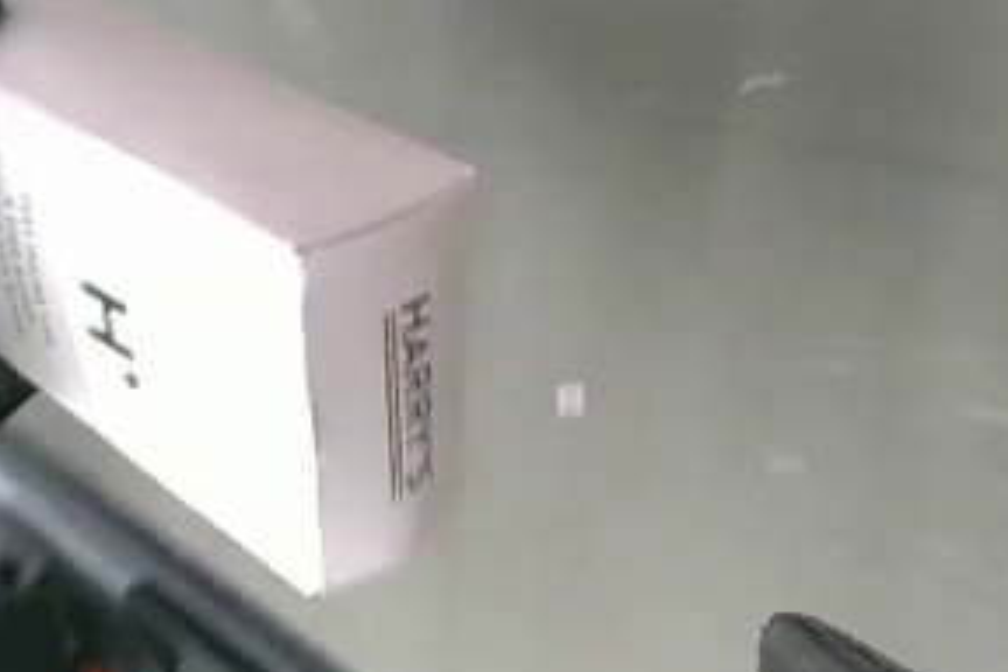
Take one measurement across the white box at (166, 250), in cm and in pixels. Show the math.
Physical size ≈ 6.3 cm
Endpoints: (88, 421), (250, 72)
Apparent size = √((250 - 88)² + (421 - 72)²) = 385 px
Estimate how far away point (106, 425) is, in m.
0.225
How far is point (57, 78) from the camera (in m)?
0.209
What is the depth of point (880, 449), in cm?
24.6
